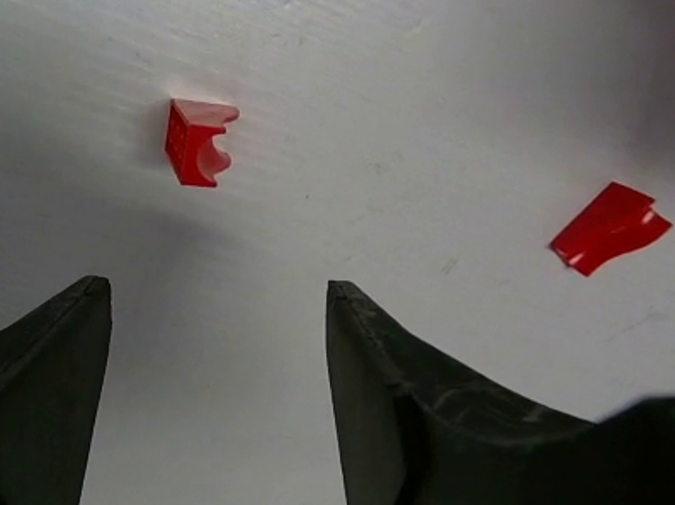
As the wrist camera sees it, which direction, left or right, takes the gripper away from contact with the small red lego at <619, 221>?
left
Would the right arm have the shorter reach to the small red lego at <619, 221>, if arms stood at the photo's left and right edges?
yes
